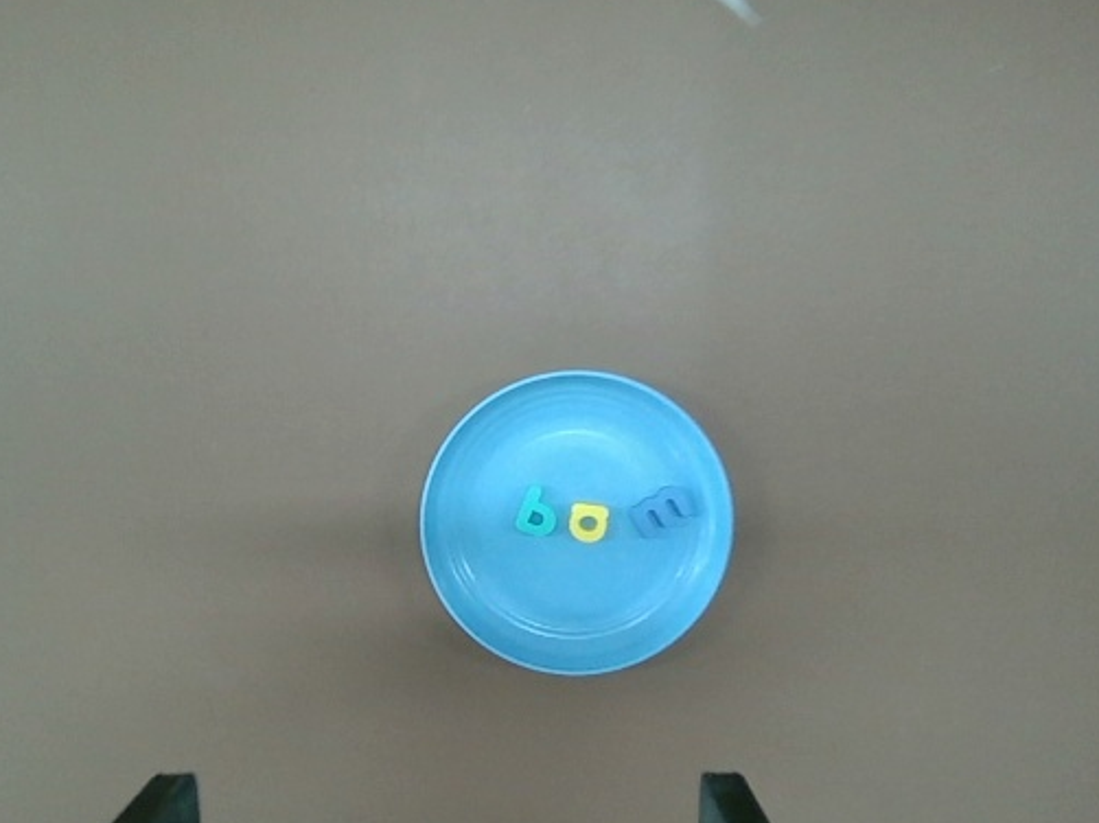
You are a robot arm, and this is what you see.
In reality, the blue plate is 19.6 centimeters wide.
